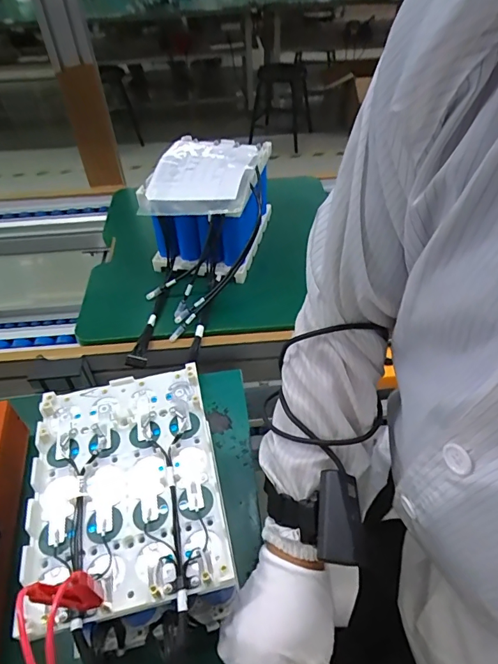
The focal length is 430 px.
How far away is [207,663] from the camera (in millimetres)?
419

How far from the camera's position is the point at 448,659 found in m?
0.448

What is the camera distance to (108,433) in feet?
1.523

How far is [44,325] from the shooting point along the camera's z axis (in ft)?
4.272

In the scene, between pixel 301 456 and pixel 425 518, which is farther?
pixel 301 456

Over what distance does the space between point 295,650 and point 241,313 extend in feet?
1.714

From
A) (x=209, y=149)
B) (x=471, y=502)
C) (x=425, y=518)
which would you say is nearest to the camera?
(x=471, y=502)

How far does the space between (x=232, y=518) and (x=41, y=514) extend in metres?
0.230

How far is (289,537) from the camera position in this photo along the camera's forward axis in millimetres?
366

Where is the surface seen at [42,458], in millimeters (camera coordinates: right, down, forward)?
(-212, 130, 446)

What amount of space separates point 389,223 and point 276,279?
1.898ft

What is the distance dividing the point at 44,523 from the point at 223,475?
0.791ft

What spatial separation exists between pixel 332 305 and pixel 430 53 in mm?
202

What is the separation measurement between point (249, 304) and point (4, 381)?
0.437 metres

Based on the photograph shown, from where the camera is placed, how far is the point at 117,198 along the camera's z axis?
104.7 cm

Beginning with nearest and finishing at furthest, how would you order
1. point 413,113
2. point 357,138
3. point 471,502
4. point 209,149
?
point 413,113, point 471,502, point 357,138, point 209,149

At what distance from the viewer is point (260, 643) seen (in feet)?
1.091

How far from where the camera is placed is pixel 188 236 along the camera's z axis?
746 millimetres

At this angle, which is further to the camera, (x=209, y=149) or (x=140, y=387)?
(x=209, y=149)

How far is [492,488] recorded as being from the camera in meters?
0.250

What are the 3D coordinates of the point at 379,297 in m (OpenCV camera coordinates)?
(0.103, -0.027, 0.343)

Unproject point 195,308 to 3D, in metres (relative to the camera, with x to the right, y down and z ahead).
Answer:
(-0.089, -0.040, 0.719)

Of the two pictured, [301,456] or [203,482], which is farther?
[203,482]
